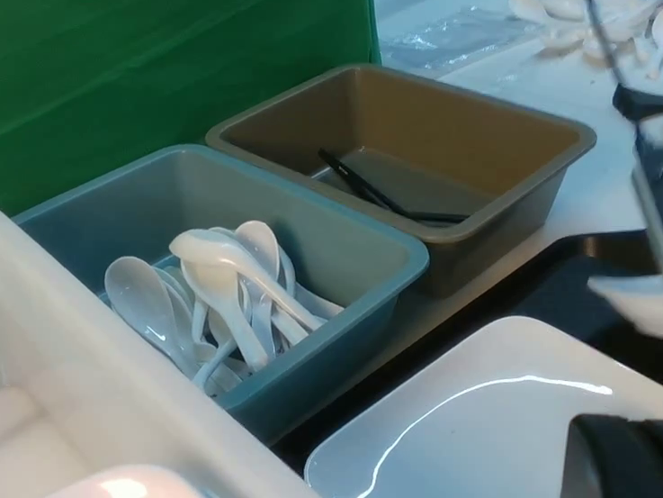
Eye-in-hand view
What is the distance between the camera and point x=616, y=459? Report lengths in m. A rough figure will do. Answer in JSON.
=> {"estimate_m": 0.10}
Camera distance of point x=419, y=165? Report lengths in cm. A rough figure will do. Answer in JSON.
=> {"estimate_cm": 86}
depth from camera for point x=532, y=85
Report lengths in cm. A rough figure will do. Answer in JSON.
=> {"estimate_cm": 102}
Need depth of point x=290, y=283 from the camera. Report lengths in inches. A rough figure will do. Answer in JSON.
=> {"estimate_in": 25}
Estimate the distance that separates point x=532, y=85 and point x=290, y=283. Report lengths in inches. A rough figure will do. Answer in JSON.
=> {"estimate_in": 21}
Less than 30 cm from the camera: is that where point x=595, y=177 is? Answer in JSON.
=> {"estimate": false}
